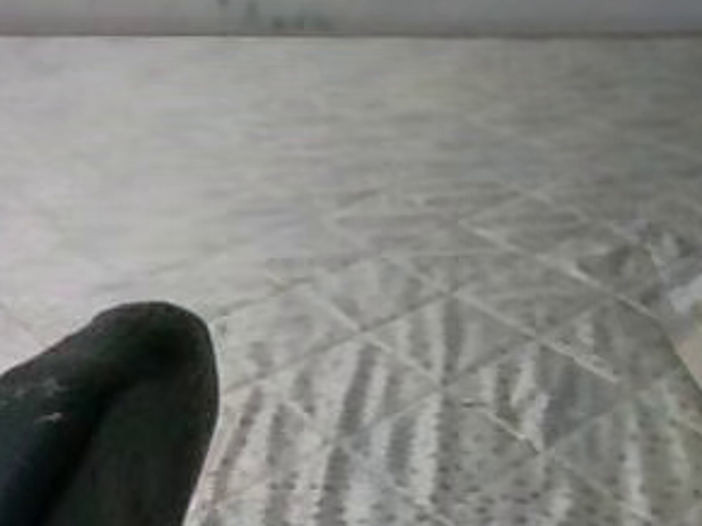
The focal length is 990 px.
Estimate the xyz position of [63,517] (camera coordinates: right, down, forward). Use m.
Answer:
(-0.020, 0.018, 0.070)

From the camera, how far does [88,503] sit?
0.073 metres

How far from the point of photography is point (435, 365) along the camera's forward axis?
0.725 metres

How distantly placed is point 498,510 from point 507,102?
2.160 ft

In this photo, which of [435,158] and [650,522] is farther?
[435,158]

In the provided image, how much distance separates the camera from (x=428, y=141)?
106.9 centimetres

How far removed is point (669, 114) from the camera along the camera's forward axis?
1.085 meters

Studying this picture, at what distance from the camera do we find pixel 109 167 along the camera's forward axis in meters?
1.063

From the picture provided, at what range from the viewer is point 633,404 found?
673 mm

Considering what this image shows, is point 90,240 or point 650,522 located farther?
point 90,240

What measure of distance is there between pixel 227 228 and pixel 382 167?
0.182m

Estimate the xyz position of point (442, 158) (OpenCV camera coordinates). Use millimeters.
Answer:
(98, -109, 1031)

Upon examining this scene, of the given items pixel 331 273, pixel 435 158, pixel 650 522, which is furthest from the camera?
pixel 435 158

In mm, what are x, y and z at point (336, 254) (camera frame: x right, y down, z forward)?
(-11, -6, 874)

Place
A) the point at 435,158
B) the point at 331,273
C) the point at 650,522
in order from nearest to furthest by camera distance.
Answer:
the point at 650,522 → the point at 331,273 → the point at 435,158

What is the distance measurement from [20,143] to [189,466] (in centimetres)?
109.2

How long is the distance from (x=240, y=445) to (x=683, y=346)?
31.4 centimetres

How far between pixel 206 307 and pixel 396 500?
274mm

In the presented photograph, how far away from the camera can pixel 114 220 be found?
3.137 ft

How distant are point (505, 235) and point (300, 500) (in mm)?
360

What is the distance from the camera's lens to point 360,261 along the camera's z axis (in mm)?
863

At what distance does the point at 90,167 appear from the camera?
1.066m
